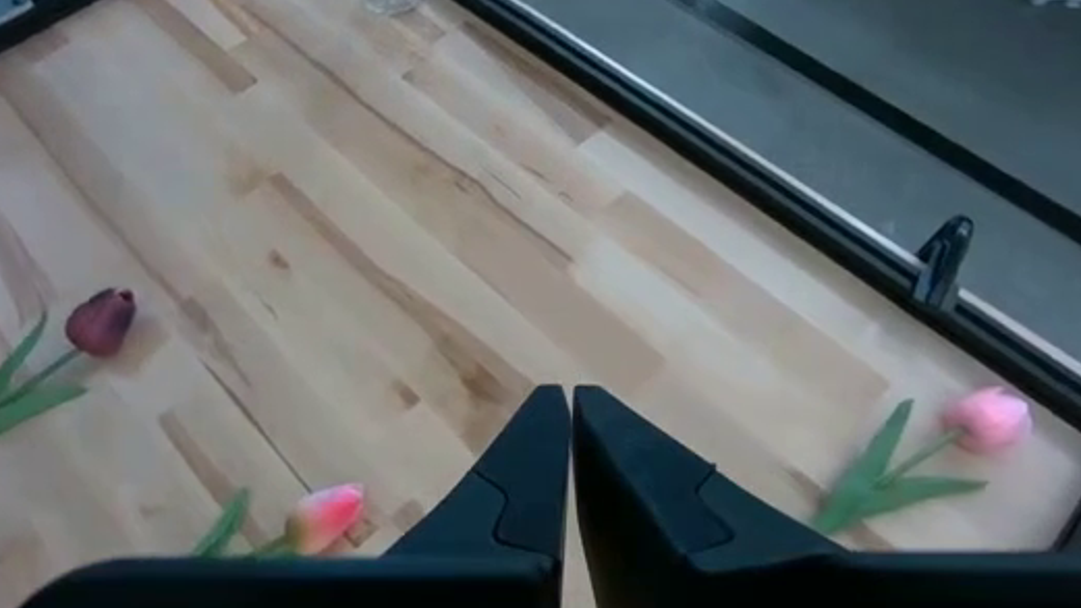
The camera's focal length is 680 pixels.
The distance of the broad green leaf @ <855, 486> from the dark maroon tulip @ <98, 322> is about 0.48 m.
The breadth of the light pink tulip @ <992, 418> is about 0.04 m.
Seen from the camera, the light pink tulip @ <992, 418> lies at a depth of 0.40 m.
The broad green leaf @ <855, 486> is at a depth of 0.40 m.
